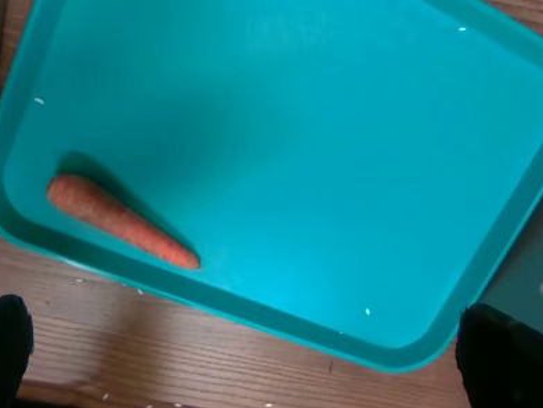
### Would the carrot have to move leftward in the picture to reach its centre?
No.

### If the gripper and the carrot were listed in the camera's left-to-right order, would the carrot come last?
No.

